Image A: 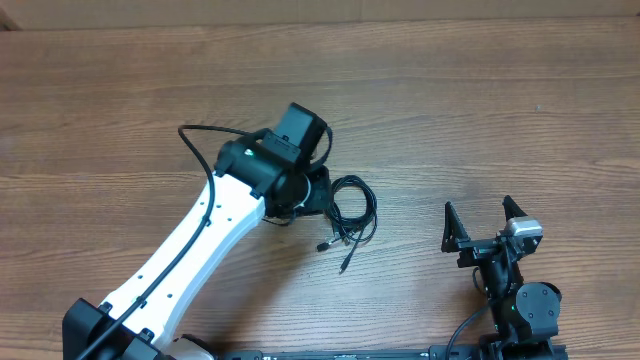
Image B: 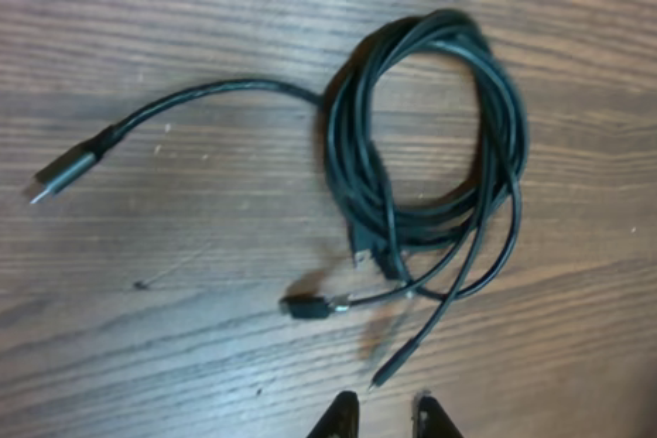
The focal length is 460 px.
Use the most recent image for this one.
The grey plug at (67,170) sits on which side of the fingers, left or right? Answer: My answer: left.
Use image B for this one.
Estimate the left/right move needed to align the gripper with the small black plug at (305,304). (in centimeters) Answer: 4.5 cm to the left, roughly.
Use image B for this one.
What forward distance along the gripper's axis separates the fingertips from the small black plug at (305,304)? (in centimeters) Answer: 13.3 cm ahead.
